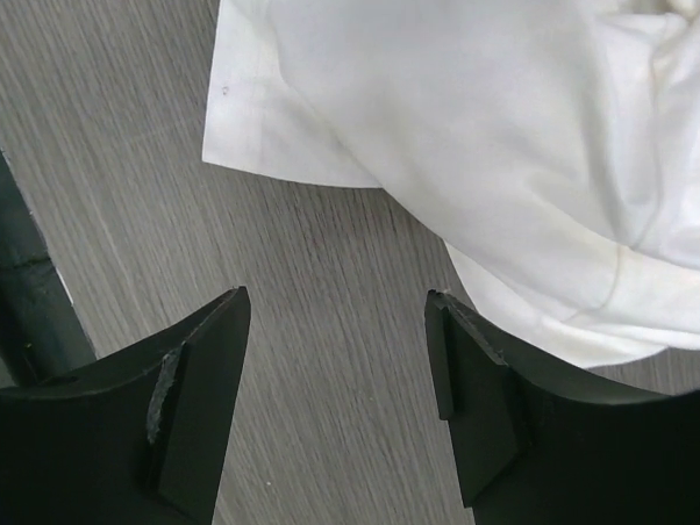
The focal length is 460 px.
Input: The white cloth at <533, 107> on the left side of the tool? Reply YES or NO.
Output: NO.
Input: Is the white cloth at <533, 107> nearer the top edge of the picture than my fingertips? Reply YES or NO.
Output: YES.
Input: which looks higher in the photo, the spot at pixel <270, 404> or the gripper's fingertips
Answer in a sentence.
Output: In the photo, the gripper's fingertips appear higher than the spot at pixel <270, 404>.
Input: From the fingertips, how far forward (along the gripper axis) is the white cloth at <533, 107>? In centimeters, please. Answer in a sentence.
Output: The remaining forward travel before the fingers are even with the white cloth at <533, 107> is 6.0 cm.
